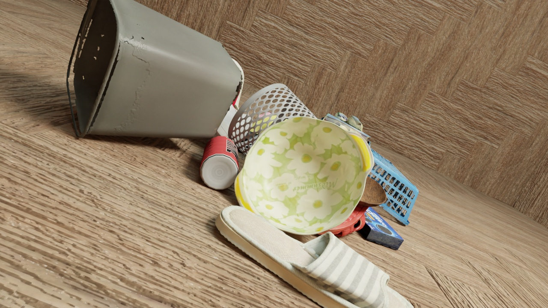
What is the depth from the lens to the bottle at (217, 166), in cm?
70.0
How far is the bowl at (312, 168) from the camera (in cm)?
62.7
